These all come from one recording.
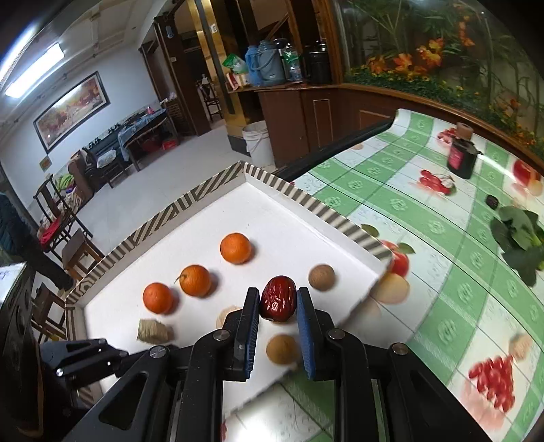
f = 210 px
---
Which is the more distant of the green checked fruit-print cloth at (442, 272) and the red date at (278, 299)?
The farther one is the green checked fruit-print cloth.
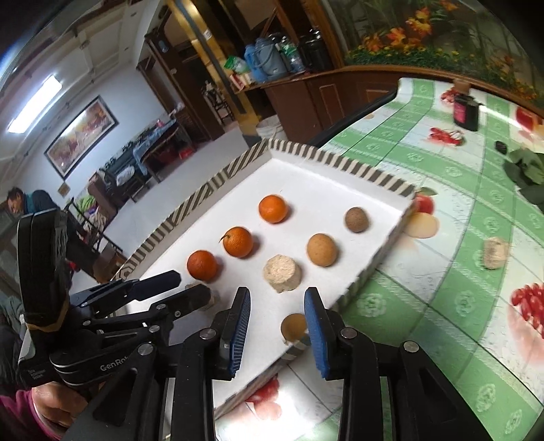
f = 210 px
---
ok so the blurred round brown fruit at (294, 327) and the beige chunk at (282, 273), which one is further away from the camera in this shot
Probably the beige chunk.
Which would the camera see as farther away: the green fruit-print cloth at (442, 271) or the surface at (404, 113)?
It's the surface at (404, 113).
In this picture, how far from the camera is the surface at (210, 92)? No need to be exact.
I'd say 130 inches.
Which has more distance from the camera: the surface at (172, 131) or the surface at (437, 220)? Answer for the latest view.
Probably the surface at (172, 131).
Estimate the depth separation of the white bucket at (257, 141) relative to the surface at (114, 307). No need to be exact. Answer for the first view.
It's 58 inches farther away.
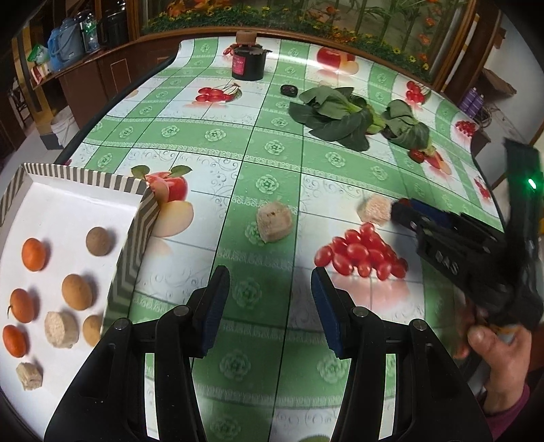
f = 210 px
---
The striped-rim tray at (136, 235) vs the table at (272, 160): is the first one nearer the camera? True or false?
True.
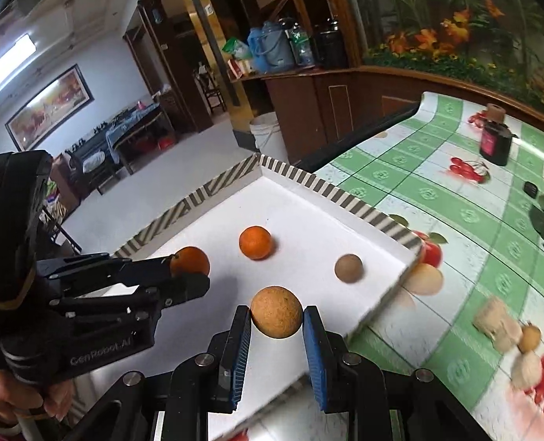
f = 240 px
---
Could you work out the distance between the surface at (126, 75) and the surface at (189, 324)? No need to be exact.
roughly 199 inches
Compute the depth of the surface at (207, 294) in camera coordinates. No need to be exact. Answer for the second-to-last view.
That's 4 inches.
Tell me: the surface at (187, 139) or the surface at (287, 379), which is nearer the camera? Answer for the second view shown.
Should be the surface at (287, 379).
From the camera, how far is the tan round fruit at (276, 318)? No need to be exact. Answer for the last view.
Somewhere near 4 inches.
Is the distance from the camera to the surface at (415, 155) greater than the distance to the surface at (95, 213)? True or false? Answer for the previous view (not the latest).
True.
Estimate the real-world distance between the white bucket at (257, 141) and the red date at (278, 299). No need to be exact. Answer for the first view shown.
Straight line: 72 inches.
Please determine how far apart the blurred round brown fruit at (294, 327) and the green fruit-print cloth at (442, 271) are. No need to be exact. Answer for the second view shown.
Just about 5 inches.
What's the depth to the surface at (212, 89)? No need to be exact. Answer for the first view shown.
About 129 inches.
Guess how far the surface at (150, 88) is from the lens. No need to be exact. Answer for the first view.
Approximately 117 inches.
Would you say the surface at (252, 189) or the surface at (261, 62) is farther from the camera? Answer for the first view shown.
The surface at (261, 62), by depth.
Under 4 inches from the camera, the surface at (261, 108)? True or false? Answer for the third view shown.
False.
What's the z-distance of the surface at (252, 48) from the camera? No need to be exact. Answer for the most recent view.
It's roughly 51 inches from the lens.
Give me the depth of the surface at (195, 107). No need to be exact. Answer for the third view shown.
Looks like 10 inches.
